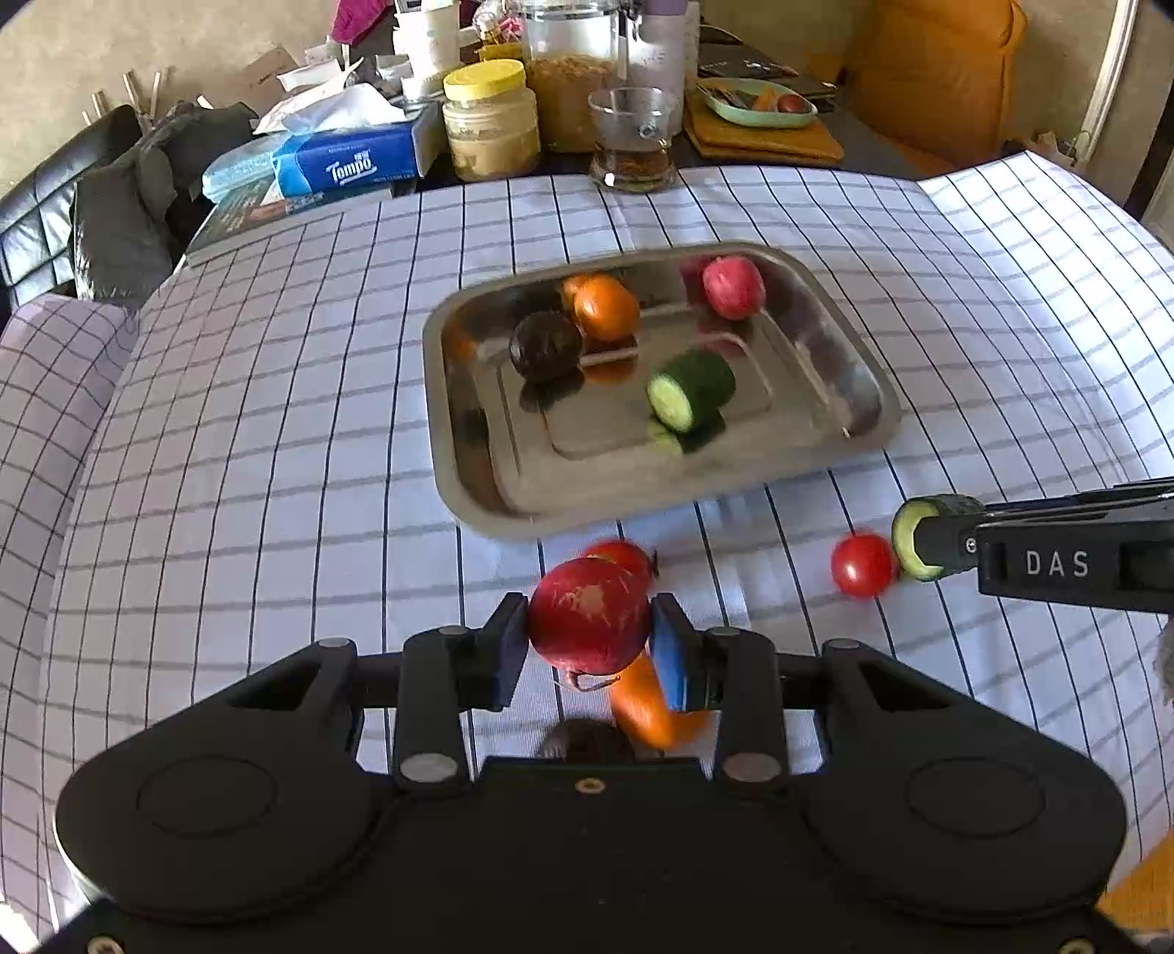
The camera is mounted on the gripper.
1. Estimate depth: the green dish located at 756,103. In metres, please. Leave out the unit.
0.495
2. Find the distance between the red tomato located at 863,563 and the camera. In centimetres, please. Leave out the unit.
23.5
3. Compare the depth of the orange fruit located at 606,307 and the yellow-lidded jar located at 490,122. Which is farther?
yellow-lidded jar
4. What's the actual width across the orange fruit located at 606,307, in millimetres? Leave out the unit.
39
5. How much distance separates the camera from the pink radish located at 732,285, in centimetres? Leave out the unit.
32.7
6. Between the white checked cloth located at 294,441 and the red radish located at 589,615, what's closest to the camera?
red radish
